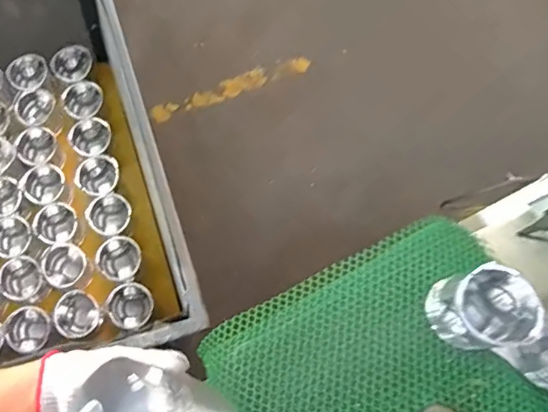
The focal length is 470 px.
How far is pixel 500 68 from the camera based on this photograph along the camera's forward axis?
6.888 ft

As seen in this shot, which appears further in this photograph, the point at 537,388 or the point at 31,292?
the point at 31,292

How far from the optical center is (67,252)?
88.7 centimetres

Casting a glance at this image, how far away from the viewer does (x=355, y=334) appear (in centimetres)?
62.5

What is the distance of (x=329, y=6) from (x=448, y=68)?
1.759 ft

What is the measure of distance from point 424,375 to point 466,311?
0.327 ft

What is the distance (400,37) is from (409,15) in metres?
0.084

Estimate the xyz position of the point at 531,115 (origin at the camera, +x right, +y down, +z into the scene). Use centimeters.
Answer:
(93.2, -33.0, 209.4)

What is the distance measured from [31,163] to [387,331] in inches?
30.70

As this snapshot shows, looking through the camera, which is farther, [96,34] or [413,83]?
[413,83]

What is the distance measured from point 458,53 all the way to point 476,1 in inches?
7.18

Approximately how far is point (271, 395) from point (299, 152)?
1050mm

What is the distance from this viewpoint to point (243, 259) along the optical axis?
57.12 inches

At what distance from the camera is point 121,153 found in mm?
1016

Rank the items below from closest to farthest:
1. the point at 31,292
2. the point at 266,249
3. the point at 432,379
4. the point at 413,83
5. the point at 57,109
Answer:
the point at 432,379
the point at 31,292
the point at 57,109
the point at 266,249
the point at 413,83

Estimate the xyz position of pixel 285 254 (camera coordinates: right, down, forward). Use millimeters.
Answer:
(21, 147, 1450)

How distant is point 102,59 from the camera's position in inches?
42.28

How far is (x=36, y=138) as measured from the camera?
950 mm

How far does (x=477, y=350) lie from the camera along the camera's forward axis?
63.8cm

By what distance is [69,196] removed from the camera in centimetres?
96.3

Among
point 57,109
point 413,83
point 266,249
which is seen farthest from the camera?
point 413,83

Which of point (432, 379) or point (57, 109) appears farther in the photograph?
point (57, 109)

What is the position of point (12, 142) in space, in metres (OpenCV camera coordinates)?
(-0.560, -0.139, 0.925)
